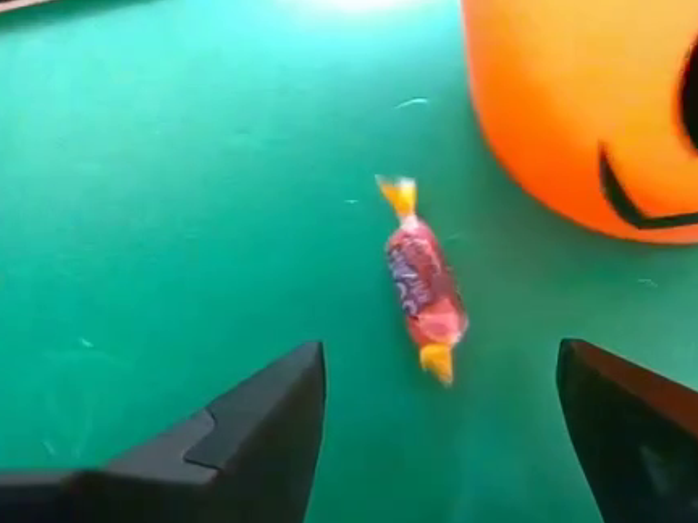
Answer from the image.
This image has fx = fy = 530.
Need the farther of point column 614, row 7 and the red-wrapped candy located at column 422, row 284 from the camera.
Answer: The red-wrapped candy located at column 422, row 284
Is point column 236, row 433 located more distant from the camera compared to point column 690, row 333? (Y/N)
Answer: N
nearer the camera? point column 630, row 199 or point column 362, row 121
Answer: Point column 630, row 199
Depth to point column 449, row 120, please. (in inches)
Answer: About 6.5in
